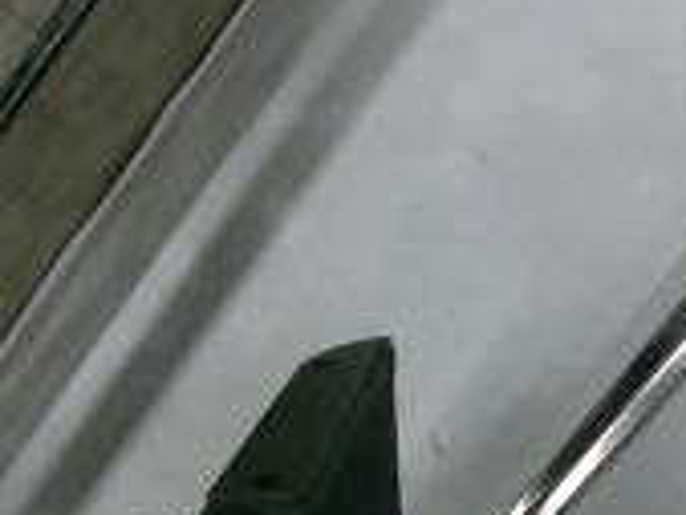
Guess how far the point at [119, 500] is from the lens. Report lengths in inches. Estimated at 5.5 inches.
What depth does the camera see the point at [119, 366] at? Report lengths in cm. Around 14.3 centimetres.
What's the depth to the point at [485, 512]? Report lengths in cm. I'd say 12.7 centimetres.
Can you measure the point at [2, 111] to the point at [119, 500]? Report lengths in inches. ~2.3 inches
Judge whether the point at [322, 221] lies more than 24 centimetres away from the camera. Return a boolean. False
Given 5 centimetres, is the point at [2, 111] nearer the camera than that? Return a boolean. False
